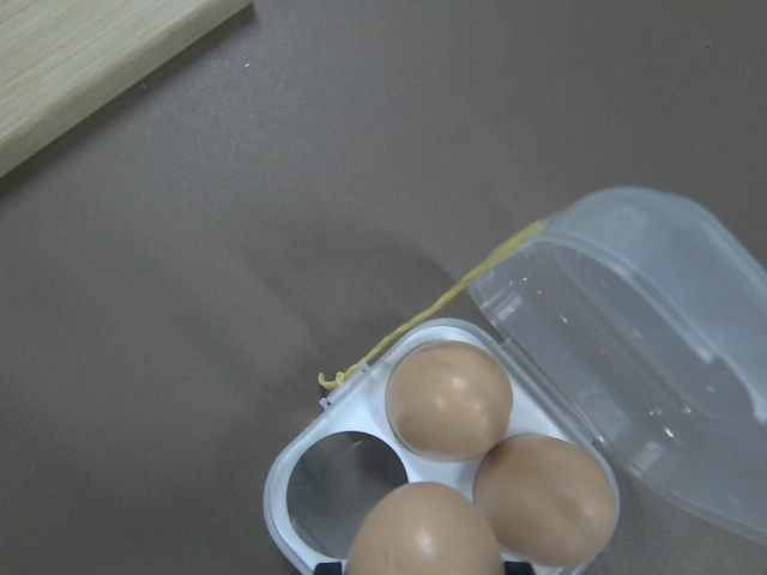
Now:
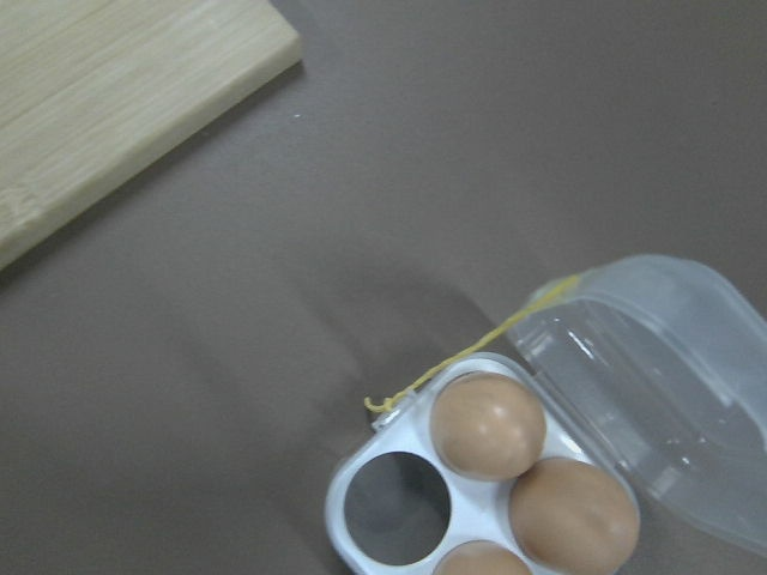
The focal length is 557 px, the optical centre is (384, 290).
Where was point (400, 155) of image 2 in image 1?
[360, 108]
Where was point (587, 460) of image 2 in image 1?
[560, 435]
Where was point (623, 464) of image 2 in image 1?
[601, 439]
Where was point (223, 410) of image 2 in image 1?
[162, 387]
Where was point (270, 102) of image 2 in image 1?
[215, 51]
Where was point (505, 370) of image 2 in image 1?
[469, 338]
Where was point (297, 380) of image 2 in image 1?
[245, 354]
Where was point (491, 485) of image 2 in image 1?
[454, 466]
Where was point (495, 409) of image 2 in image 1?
[454, 380]
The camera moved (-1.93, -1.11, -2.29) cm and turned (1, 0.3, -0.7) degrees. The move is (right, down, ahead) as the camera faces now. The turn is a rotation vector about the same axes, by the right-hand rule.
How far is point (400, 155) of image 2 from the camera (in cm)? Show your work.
Match in image 1: (360, 108)
Lens distortion: small
Corrected for the turn = (360, 108) rotated by (-1, -0.3, 0.7) degrees = (359, 118)
Parallax in x = 359 − 400 = -41 px
Pixels from centre = 359 − 384 = -25 px
Depth = (focal length × move right − pixels from centre × move ahead) / parallax = (557 × (-1.93) − (-25) × (-2.29)) / (-41) = (-1075.01 − 57.25) / (-41) = -1132.26 / (-41) = 27.6 cm
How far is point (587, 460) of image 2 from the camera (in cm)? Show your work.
Match in image 1: (560, 435)
Lens distortion: small
Corrected for the turn = (560, 435) rotated by (-1, -0.3, 0.7) degrees = (556, 447)
Parallax in x = 556 − 587 = -31 px
Pixels from centre = 556 − 384 = 172 px
Depth = (focal length × move right − pixels from centre × move ahead) / parallax = (557 × (-1.93) − 172 × (-2.29)) / (-31) = (-1075.01 − (-393.88)) / (-31) = -681.13 / (-31) = 22.0 cm
